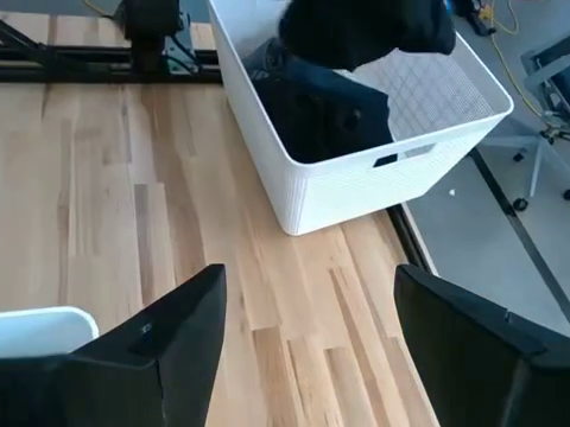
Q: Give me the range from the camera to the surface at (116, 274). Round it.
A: 51 cm
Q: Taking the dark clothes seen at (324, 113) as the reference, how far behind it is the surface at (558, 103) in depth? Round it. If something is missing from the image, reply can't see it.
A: 119 cm
